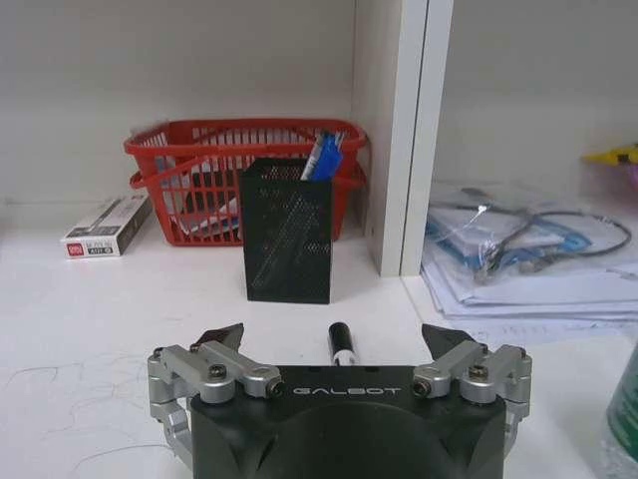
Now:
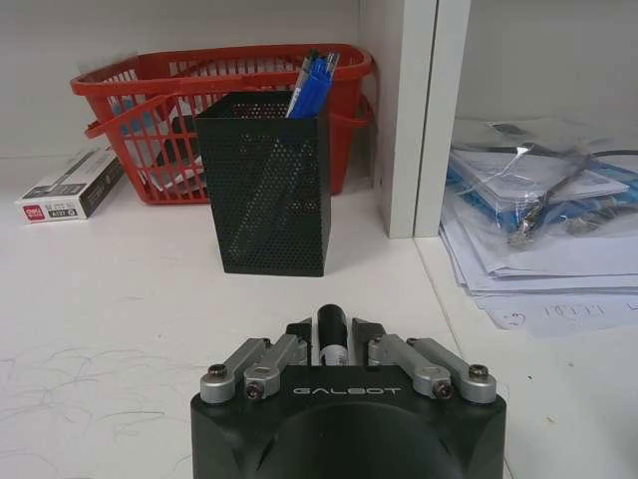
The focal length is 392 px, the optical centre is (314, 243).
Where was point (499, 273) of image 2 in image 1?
[468, 302]
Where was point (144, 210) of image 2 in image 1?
[169, 249]
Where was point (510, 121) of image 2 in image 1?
[476, 185]
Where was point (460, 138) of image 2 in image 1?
[435, 197]
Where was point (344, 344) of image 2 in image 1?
[351, 351]
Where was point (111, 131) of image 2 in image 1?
[152, 183]
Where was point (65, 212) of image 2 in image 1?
[102, 249]
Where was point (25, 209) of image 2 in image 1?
[68, 246]
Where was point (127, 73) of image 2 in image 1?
[159, 135]
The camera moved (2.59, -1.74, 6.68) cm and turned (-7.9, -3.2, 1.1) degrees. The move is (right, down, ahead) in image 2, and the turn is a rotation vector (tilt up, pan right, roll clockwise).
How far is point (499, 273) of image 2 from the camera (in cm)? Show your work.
Same point in image 1: (468, 302)
Lens distortion: small
Without the rotation = (468, 302) rotated by (7.9, 3.2, -1.1) degrees = (493, 245)
Shift in y = 245 − 273 = -28 px
Pixels from centre = 245 − 243 = 2 px
Depth = (focal length × move down − pixels from centre × move ahead) / shift = (392 × (-1.74) − 2 × 6.68) / (-28) = (-682.08 − 13.36) / (-28) = -695.44 / (-28) = 24.8 cm
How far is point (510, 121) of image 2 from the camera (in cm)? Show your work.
Same point in image 1: (476, 185)
Lens distortion: small
Without the rotation = (476, 185) rotated by (7.9, 3.2, -1.1) degrees = (506, 122)
Shift in x = 506 − 510 = -4 px, too small to triangulate
Depth by eye ≈ 49.8 cm
